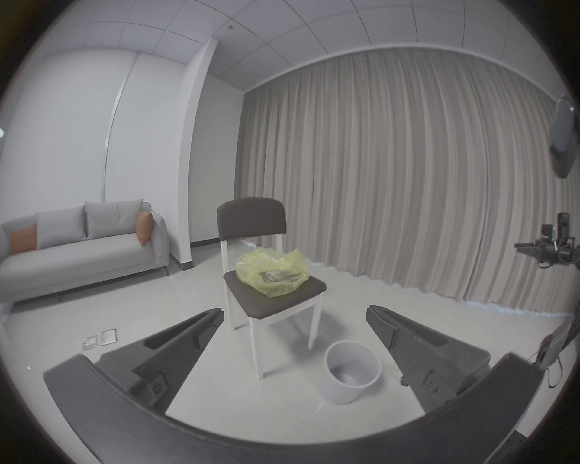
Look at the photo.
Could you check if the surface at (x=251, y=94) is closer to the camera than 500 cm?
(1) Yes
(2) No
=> (1)
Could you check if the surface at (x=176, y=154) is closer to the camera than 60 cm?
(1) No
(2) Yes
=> (1)
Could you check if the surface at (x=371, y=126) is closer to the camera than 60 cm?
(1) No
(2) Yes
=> (1)
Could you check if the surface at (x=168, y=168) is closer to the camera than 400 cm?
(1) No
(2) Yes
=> (2)
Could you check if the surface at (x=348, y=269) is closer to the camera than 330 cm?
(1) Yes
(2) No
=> (1)
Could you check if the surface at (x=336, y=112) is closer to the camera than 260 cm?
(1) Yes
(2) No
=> (1)
